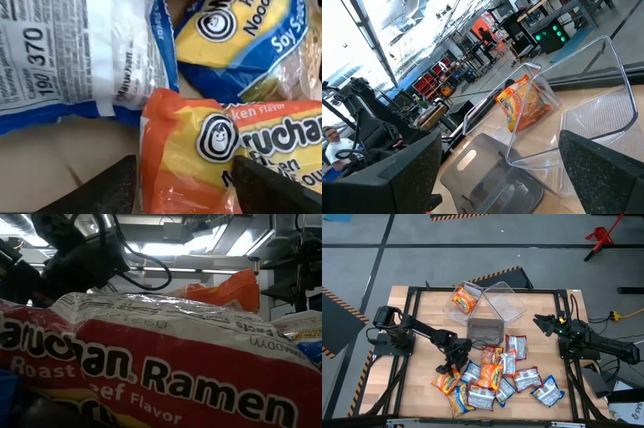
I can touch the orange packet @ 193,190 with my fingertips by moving 0.3 cm right, 0.7 cm down and 1.1 cm back.
